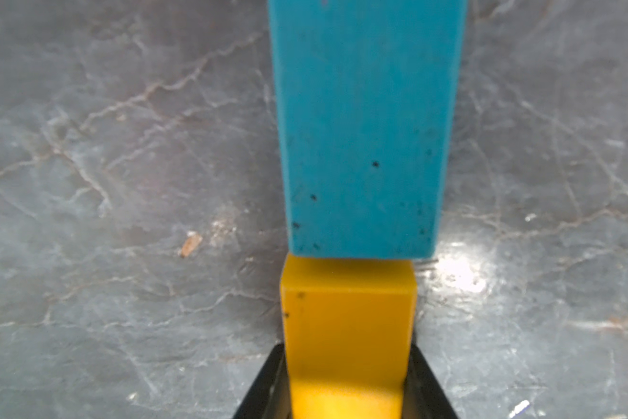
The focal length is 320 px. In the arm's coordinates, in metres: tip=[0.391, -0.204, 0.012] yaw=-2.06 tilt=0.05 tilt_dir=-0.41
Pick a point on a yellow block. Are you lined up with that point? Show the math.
Yellow block: at (335, 391)
Going straight down, the gripper lands at: (344, 363)
Gap right in the image ~ -0.003 m
Gap up in the image ~ 0.004 m
Image right, in the arm's axes = (cos(yaw), sin(yaw)) = (cos(-2.06), sin(-2.06)) = (-0.470, -0.883)
Image up, in the arm's axes = (-sin(yaw), cos(yaw)) = (0.883, -0.470)
Move = gap right * image right + gap up * image up = -0.003 * (-0.470, -0.883) + 0.004 * (0.883, -0.470) = (0.005, 0.001) m
Goal = tip + move = (0.391, -0.204) + (0.005, 0.001) = (0.396, -0.203) m
Length of the move = sqrt(0.005**2 + 0.001**2) = 0.005 m
Lined up (within 0.02 m)? 0.005 < 0.02, so yes
